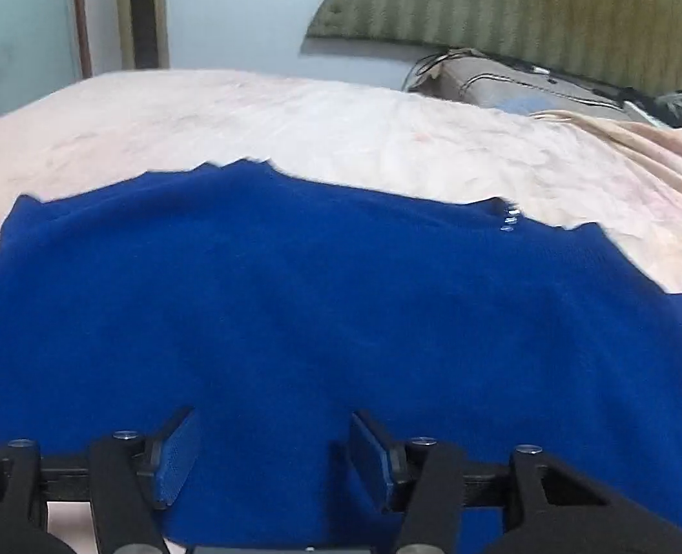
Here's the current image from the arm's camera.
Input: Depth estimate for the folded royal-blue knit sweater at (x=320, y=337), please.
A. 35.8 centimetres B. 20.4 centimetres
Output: B
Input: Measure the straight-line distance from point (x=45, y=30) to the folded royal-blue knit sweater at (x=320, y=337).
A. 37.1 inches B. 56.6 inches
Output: B
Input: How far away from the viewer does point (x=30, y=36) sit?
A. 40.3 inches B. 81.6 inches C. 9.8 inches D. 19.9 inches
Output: A
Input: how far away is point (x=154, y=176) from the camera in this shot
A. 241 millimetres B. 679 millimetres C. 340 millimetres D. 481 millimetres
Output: C
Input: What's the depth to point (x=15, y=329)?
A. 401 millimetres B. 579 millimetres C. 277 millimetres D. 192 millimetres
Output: D
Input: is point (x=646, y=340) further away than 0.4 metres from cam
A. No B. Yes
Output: A
